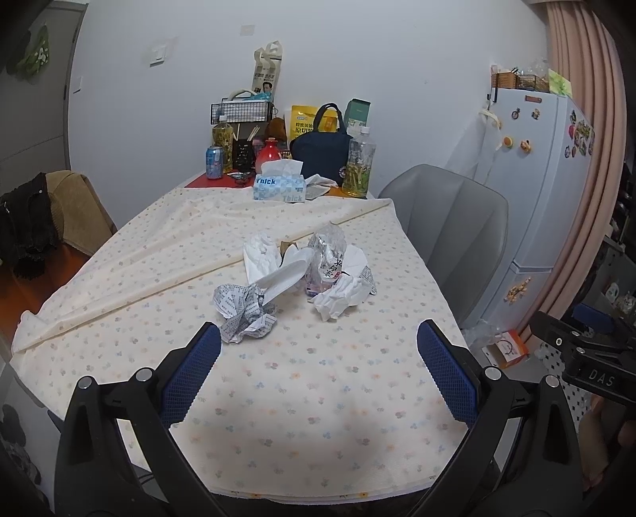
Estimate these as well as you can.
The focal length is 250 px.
* **closer to camera (the spot at (387,299) vs the tissue box):** the spot at (387,299)
* **less depth (the spot at (215,252) vs the spot at (184,410)):** the spot at (184,410)
* **the spot at (460,127) vs the crumpled printed paper ball near (245,314) closest:** the crumpled printed paper ball near (245,314)
* **the spot at (399,303) z distance from camera:** 36 cm
* **the floral cloth near (318,378) depth estimate:** 24 cm
* **closer to camera (the spot at (237,346) vs the dark bag):** the spot at (237,346)
